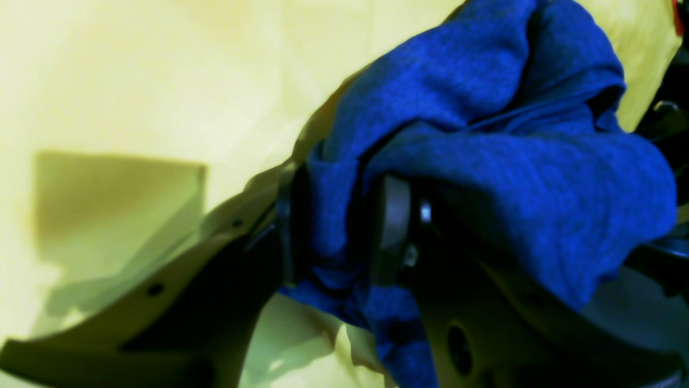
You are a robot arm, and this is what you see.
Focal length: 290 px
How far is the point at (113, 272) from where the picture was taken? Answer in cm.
Around 9.9 cm
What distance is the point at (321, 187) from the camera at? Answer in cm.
Around 9.6 cm
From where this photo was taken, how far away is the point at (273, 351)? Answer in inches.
Around 5.5 in
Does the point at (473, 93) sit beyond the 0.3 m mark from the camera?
No
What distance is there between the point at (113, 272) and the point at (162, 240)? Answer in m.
Around 0.018 m
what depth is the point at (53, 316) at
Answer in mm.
Around 94 mm
